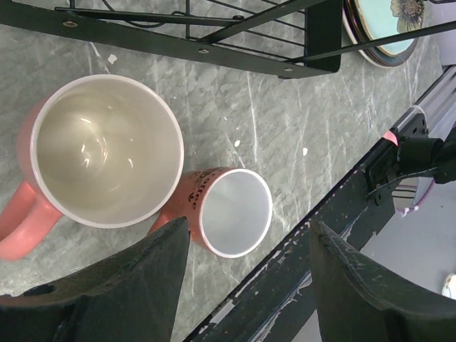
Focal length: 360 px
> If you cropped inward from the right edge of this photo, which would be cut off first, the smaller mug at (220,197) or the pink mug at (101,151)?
the smaller mug
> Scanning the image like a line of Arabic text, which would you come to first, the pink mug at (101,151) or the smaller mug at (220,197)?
the smaller mug
